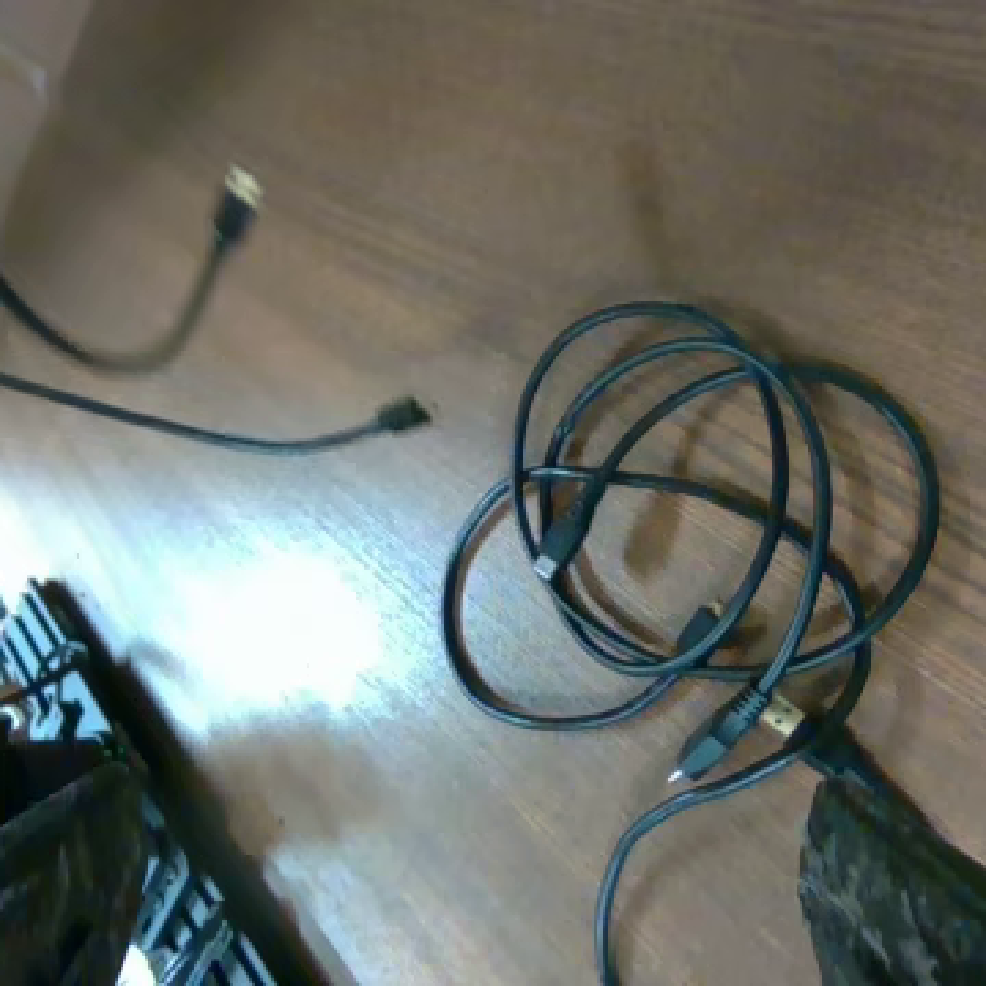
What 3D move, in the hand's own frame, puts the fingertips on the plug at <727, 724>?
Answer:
8.7 cm right; 13.5 cm down; 18.2 cm forward.
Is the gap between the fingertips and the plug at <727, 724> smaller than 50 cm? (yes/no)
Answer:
Yes.
